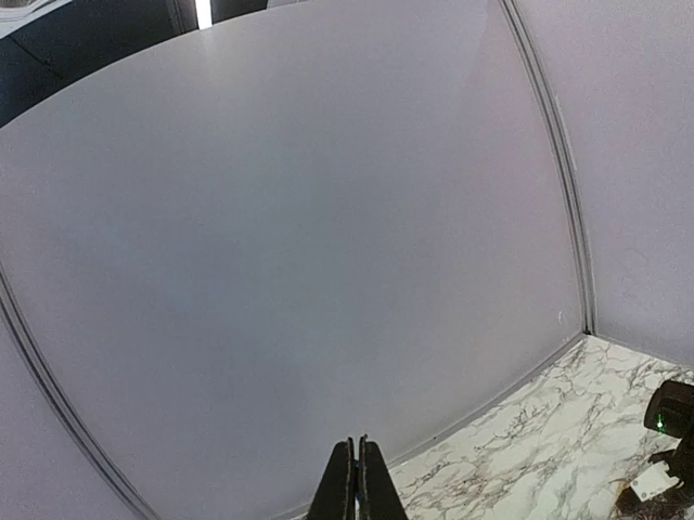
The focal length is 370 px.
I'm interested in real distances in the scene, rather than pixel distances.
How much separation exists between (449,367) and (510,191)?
0.406 meters

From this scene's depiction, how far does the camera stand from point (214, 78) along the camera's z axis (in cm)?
52.4

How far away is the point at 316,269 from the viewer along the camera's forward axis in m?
0.627

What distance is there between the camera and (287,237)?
0.604 m

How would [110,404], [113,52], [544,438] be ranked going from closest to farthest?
[110,404], [544,438], [113,52]

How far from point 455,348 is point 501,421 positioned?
0.204 m

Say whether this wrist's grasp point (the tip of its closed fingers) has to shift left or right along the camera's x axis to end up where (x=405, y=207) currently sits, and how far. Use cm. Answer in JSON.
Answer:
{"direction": "right", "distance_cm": 9.4}

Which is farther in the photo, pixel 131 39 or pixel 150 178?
pixel 131 39

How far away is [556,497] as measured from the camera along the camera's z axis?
1.560 ft

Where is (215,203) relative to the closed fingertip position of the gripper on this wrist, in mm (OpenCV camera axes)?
(-224, -157, 464)

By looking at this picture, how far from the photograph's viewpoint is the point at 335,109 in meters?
0.598

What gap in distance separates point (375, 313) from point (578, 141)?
0.626 metres

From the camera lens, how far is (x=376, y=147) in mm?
631

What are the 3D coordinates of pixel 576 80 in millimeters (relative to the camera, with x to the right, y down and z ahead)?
(499, -419, 643)

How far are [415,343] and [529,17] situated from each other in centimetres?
80.3

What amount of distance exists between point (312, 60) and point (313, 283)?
396 mm

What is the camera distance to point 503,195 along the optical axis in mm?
736

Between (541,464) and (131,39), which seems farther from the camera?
(131,39)

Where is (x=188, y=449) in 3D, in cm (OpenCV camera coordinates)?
(-31.6, 34.6, 59.1)

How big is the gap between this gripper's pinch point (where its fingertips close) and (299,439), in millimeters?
644

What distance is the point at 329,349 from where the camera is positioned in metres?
0.654

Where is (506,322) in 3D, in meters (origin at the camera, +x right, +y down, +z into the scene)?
(0.352, 0.126, 0.786)

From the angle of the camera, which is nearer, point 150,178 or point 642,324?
point 150,178

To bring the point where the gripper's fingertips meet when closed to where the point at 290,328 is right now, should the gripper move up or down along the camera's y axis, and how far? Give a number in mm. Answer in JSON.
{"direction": "down", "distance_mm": 54}

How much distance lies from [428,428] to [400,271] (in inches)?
14.61

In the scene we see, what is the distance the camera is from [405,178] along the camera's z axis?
0.656 m

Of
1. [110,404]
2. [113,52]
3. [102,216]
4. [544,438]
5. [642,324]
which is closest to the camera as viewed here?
[102,216]
